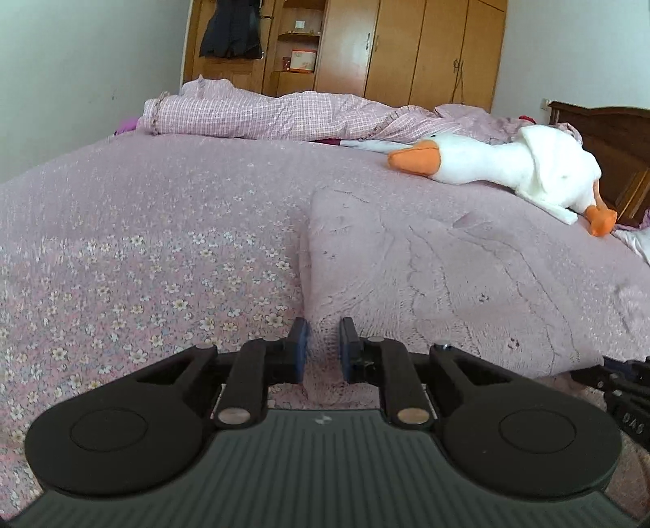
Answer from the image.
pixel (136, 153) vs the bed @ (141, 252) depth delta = 28.8 cm
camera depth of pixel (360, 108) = 86.1 cm
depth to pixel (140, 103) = 211.0 cm
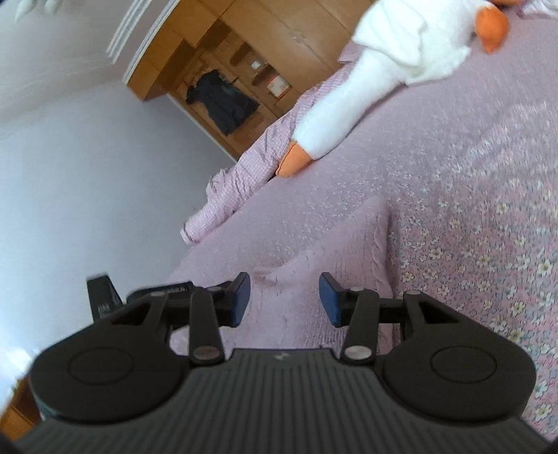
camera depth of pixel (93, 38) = 174.8 cm
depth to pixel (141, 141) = 267.5 cm
